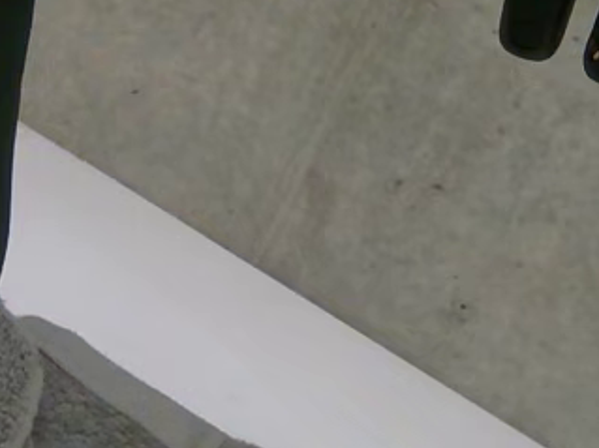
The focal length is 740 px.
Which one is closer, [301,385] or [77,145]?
[301,385]

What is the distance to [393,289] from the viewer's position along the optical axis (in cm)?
73.4

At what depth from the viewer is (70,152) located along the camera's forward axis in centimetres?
85.8

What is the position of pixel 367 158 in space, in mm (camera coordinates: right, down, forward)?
(67, -65, 731)

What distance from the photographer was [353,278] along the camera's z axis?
2.455 ft

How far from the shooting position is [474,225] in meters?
0.70

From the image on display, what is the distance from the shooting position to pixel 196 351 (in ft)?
1.92

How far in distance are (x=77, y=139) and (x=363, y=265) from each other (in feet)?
1.19

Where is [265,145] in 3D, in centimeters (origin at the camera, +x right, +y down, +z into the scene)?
(-3.4, -8.1, 76.9)

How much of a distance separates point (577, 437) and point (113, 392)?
1.689 ft

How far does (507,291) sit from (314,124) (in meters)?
0.25

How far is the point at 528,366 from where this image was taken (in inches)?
27.26

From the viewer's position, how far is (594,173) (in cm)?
65.4

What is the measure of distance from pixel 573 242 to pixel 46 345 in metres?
0.50

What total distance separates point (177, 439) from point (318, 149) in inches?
18.68

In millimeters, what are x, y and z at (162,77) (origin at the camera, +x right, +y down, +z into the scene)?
(-148, -158, 806)

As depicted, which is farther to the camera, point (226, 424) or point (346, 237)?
point (346, 237)

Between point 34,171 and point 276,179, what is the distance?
0.814ft

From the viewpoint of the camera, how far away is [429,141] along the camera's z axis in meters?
0.71

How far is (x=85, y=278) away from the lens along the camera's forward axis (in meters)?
0.61
